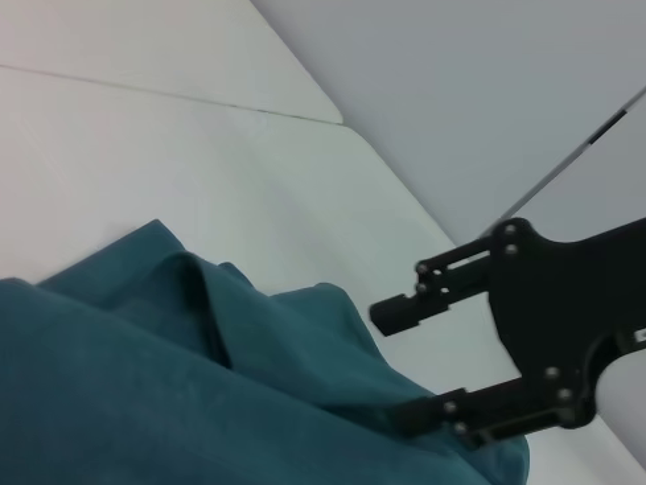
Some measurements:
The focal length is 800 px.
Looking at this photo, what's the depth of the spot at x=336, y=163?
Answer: 0.716 m.
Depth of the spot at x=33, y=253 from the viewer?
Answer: 0.356 m.
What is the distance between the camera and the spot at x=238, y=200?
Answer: 0.530 m.
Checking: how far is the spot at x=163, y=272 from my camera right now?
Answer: 0.372 m.
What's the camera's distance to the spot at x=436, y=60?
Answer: 0.795 m.
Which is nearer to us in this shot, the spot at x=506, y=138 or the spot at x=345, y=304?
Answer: The spot at x=345, y=304.
